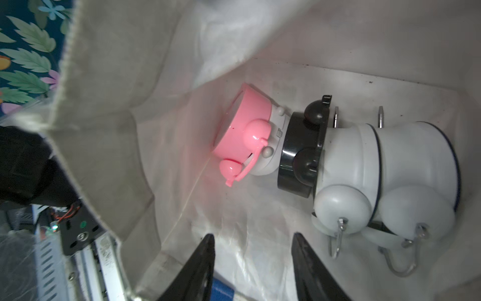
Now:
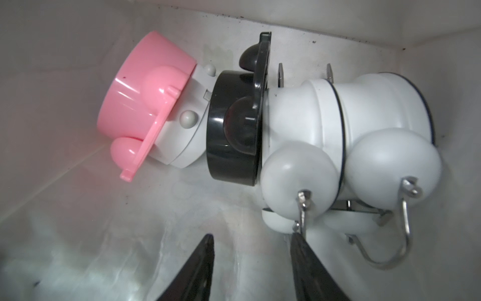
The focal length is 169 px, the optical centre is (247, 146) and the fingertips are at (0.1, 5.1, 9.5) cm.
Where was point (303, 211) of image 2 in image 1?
[341, 230]
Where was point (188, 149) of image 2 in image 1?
[265, 168]
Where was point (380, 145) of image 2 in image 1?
[405, 196]
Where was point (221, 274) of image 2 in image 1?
[281, 251]
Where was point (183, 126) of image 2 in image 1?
[264, 157]
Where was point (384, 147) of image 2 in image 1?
[408, 198]
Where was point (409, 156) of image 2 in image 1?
[427, 208]
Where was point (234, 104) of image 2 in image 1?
[301, 152]
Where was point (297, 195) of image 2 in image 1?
[338, 220]
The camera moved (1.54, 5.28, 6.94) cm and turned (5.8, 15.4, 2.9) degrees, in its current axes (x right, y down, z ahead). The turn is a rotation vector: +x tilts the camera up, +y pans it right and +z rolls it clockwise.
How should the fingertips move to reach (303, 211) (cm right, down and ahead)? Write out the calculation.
Same point in image 1: (341, 230)
Lens distortion: small, but non-square pixels can throw off triangulation
Depth by eye ≈ 10.2 cm
Right of the camera ≈ 3.4 cm
Down from the camera ≈ 3.7 cm
Offset = (right, down, depth) − fingertips = (3.4, 3.7, 10.2) − (0.1, 5.1, 9.5) = (3.3, -1.4, 0.7) cm
Between the fingers? maybe
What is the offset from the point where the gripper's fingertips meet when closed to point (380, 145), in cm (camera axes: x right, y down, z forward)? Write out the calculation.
Same point in image 1: (405, 196)
Lens distortion: small, but non-square pixels can throw off triangulation
Depth by eye ≈ 9.7 cm
Right of the camera = (x − centre x) × depth / focal length = (380 − 247) × 9.7 / 169 = 7.6 cm
Down from the camera = (y − centre y) × depth / focal length = (145 − 146) × 9.7 / 169 = -0.1 cm
Offset = (right, down, depth) − fingertips = (7.6, -0.1, 9.7) − (0.1, 5.1, 9.5) = (7.5, -5.2, 0.2) cm
Between the fingers? no
